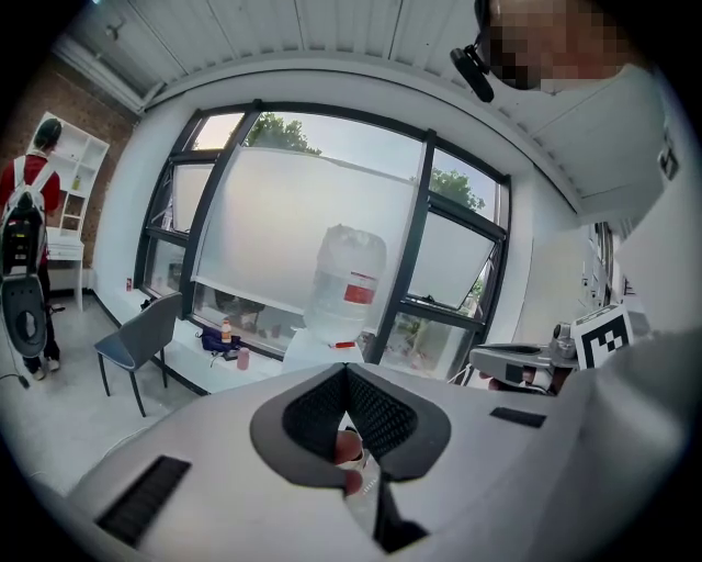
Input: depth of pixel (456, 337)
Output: Roughly 131.5 centimeters from the viewpoint.
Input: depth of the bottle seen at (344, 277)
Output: Roughly 54.5 centimeters from the viewpoint.
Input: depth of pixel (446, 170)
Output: Roughly 117.7 centimeters from the viewpoint.
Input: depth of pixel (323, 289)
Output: Roughly 55.9 centimeters from the viewpoint.
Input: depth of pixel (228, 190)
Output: Roughly 112.3 centimeters from the viewpoint.
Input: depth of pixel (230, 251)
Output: Roughly 115.2 centimeters from the viewpoint.
